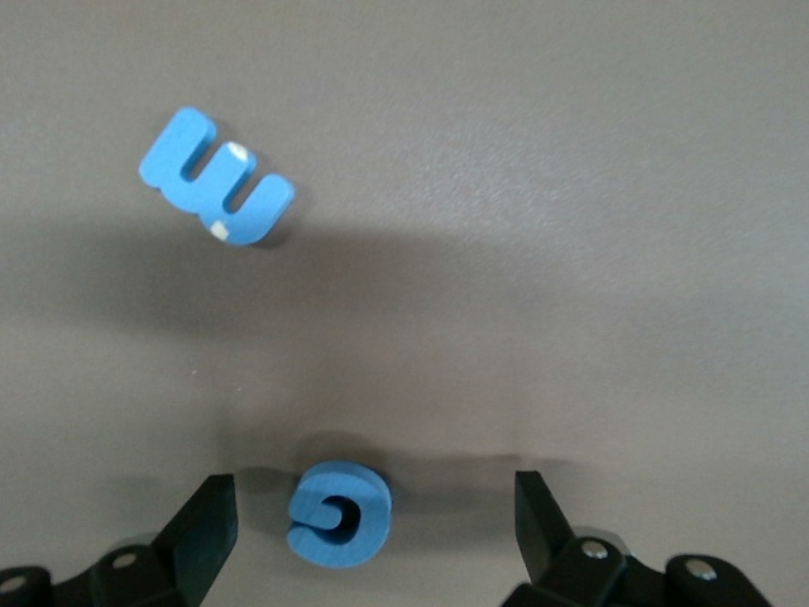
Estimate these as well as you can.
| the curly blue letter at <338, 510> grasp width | 3.1 centimetres. |
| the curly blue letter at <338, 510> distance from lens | 14.7 centimetres. |
